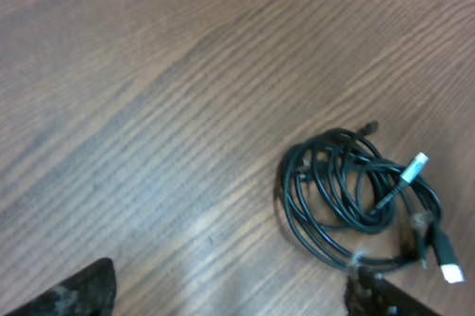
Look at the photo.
**Question:** Sideways, where's the silver-tipped plug at (415,168) compared to the fingertips (cm)?
**Answer:** Close to 15.5cm to the right.

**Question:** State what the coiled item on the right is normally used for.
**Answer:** It is normally used to connect electronic devices for power or data.

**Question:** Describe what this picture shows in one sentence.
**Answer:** A coiled black cable with metal-tipped connectors lies on a brown wood-grain surface, with blurry dark gripper fingertips at the bottom edge.

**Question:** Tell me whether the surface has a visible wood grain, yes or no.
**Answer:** Yes, it does.

